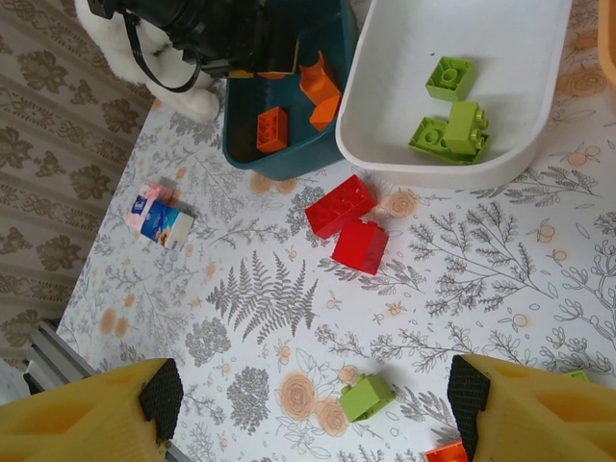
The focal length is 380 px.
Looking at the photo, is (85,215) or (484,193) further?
(85,215)

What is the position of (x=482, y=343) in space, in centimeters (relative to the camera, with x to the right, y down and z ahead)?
(12.8, 8.4, 27.8)

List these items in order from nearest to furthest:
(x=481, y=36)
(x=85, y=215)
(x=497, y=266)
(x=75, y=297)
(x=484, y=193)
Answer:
1. (x=497, y=266)
2. (x=484, y=193)
3. (x=481, y=36)
4. (x=75, y=297)
5. (x=85, y=215)

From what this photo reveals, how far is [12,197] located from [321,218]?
0.563 metres

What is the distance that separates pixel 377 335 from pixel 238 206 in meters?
0.245

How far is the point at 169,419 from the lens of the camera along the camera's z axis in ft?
0.287

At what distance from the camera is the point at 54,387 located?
0.587m

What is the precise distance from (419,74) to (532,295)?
0.236 m

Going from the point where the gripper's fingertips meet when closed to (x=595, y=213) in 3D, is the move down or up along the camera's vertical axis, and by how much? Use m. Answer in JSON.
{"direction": "up", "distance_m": 0.048}

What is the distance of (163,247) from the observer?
0.538 meters

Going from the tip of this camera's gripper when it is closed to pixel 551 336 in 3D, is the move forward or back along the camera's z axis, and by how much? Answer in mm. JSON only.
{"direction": "forward", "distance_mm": 163}

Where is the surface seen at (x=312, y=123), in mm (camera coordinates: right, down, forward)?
(2, -115, 403)

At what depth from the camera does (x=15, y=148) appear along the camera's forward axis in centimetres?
60.7

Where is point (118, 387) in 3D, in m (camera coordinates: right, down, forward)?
(-0.038, 0.031, 0.074)

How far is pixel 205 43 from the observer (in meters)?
0.337

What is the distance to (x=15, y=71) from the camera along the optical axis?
1.936 ft

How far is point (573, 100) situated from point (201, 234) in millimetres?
423

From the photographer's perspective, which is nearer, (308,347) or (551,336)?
(551,336)

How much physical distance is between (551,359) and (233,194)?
0.378 meters

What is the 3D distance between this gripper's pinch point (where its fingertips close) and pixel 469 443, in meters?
0.038

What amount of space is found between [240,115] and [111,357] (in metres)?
0.383

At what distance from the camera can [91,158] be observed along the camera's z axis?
0.699 m

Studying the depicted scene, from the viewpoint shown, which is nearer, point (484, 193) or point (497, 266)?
point (497, 266)

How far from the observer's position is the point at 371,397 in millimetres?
280

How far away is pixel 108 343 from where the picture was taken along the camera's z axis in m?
0.543

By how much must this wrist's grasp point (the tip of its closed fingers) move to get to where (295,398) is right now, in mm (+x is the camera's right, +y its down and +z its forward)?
(-16, 122, 257)

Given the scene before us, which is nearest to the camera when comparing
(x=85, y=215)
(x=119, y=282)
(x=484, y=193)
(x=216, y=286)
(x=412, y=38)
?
(x=484, y=193)
